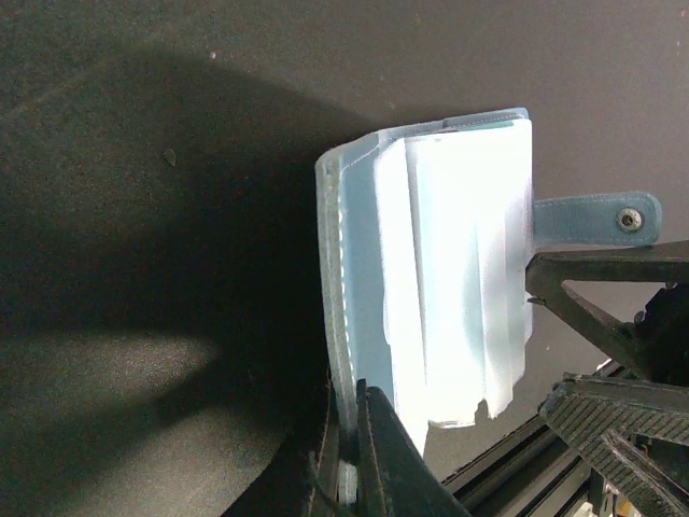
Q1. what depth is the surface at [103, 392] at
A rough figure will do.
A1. 85mm

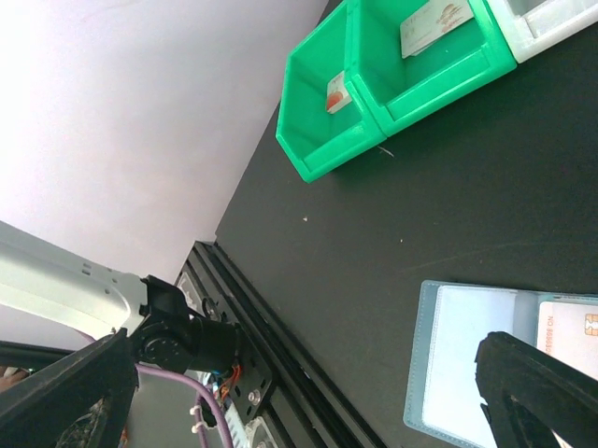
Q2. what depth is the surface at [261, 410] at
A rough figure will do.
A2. 393mm

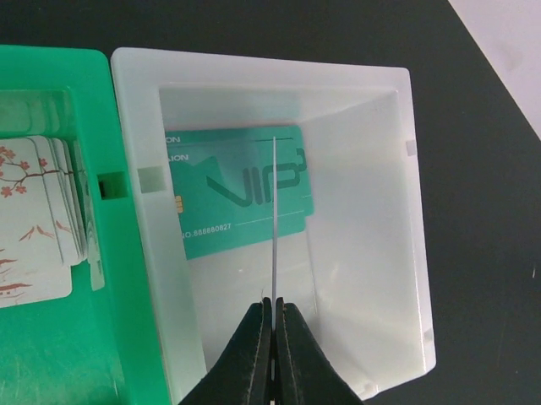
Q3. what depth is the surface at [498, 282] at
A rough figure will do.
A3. 339mm

